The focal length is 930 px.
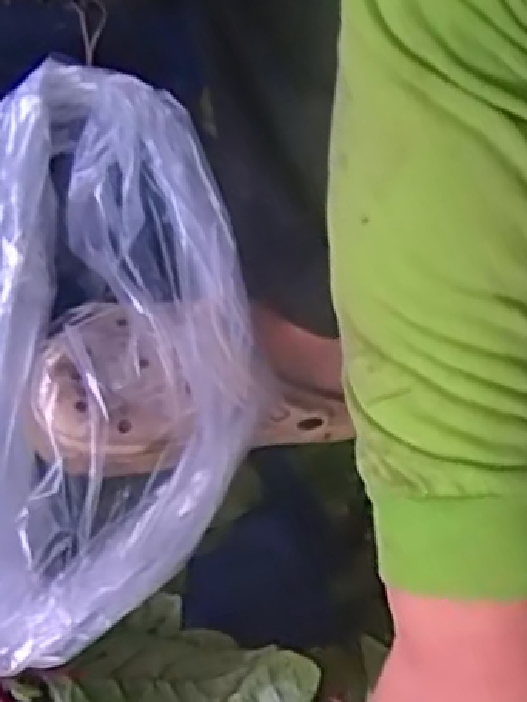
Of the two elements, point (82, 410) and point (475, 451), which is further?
point (82, 410)

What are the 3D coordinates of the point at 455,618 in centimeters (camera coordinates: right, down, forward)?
(6.9, 9.6, 34.0)

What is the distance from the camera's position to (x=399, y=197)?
1.008 feet

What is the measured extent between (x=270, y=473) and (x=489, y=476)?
0.273 metres

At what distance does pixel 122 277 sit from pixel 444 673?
0.293 m

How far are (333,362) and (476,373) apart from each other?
0.732ft

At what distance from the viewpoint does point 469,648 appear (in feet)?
1.113

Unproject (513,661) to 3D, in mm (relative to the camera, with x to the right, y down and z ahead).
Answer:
(89, 111, 339)

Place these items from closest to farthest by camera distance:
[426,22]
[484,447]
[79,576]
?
[426,22] → [484,447] → [79,576]

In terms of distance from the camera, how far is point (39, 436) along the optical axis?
0.560 metres

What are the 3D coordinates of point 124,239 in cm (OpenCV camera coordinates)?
(-8.0, -6.4, 53.5)

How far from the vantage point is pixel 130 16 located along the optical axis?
794mm

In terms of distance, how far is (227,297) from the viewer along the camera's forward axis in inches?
20.09

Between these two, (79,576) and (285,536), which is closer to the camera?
(79,576)

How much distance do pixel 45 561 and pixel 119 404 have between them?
11.0 centimetres

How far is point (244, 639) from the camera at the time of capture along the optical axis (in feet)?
1.785

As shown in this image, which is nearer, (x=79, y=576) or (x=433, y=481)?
(x=433, y=481)

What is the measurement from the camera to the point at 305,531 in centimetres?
57.8

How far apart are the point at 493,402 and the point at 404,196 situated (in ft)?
0.247

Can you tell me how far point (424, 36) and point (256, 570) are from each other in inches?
14.40

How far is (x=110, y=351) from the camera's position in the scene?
0.569 m

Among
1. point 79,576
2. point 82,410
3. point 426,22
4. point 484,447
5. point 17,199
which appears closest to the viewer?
point 426,22

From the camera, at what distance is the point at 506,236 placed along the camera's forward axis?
0.302 m
